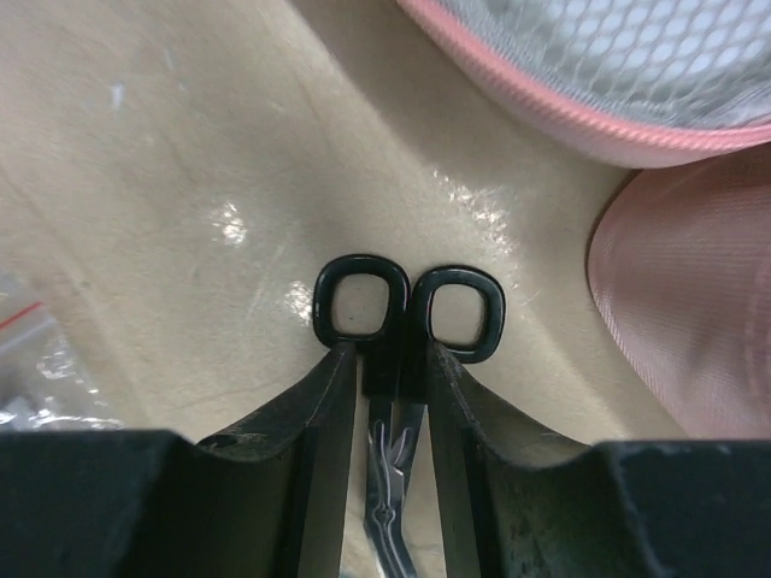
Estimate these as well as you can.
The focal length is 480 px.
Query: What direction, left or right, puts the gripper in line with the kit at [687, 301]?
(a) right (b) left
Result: (a)
